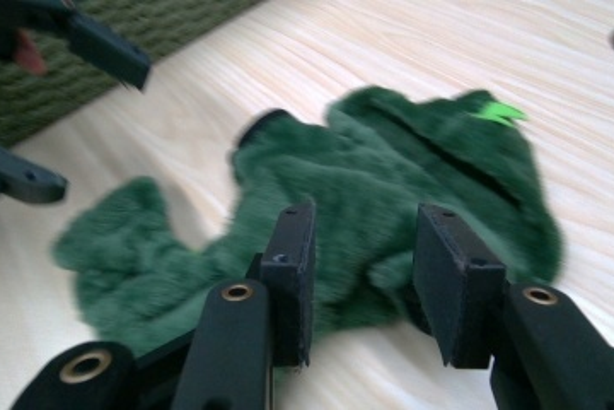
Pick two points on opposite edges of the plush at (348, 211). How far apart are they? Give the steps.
Real size ≈ 23.7 cm
Opposite edges: (77, 279), (534, 166)
Size in the image = √((534 - 77)² + (279 - 166)²) = 471 px
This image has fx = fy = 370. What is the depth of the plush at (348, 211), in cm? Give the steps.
Depth = focal length × real size / size in the image = 370 × 23.7 / 471 = 18.6 cm
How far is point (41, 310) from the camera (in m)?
0.21
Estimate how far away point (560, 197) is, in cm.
20.0
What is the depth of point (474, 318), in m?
0.07
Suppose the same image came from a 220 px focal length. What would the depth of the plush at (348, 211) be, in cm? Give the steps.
Depth = focal length × real size / size in the image = 220 × 23.7 / 471 = 11.1 cm
